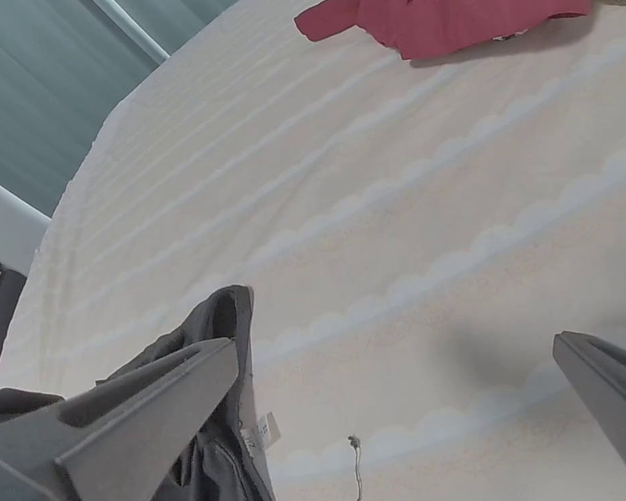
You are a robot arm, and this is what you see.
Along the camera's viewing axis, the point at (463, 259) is 7.2 inches out.
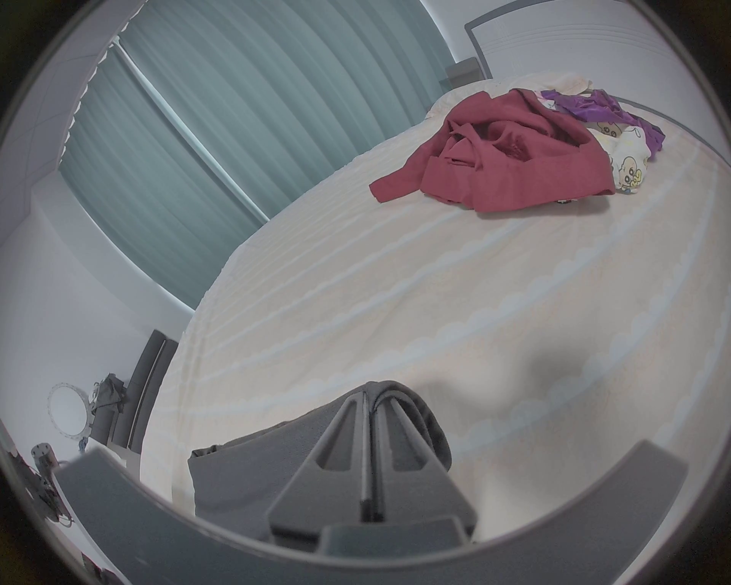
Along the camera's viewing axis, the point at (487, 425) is 3.9 inches out.
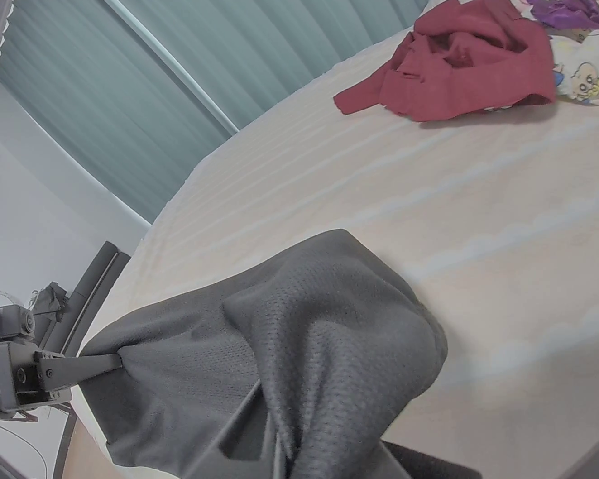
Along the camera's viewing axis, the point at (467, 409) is 3.5 inches out.
